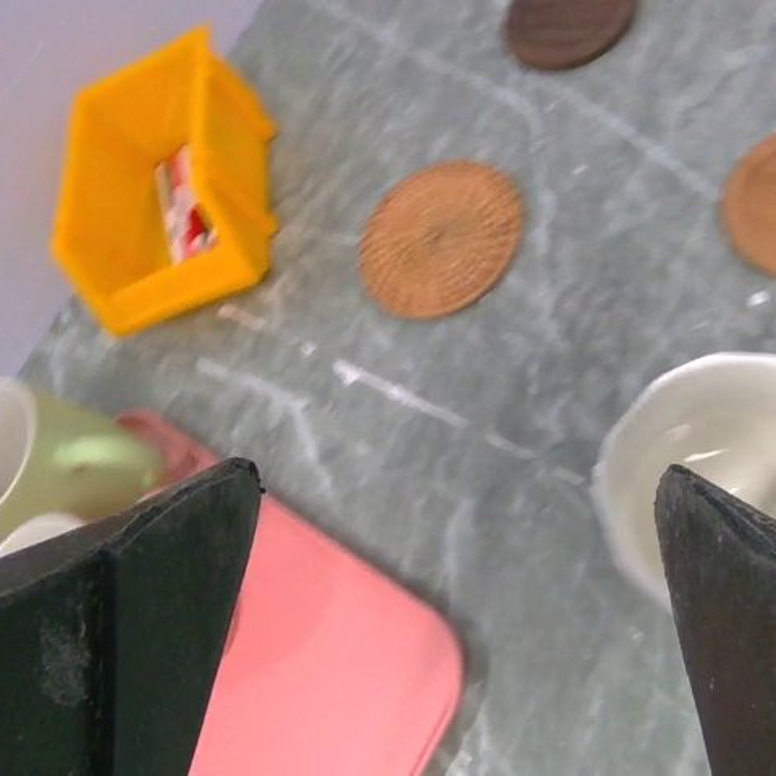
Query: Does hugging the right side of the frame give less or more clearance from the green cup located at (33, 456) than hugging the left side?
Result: more
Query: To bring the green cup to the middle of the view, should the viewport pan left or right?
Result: left
